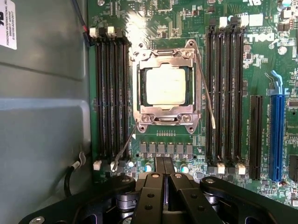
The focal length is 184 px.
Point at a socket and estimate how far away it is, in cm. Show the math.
Position in the image: (139, 93)
Edges: (167, 48), (168, 125)
Apparent span = √((168 − 167)² + (125 − 48)²) = 77 px
True span ≈ 8.4 cm
Depth = focal length × true span / apparent span = 184 × 8.4 / 77 = 20.1 cm
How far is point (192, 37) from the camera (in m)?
0.202
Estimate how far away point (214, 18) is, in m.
0.180
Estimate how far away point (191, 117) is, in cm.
20.2
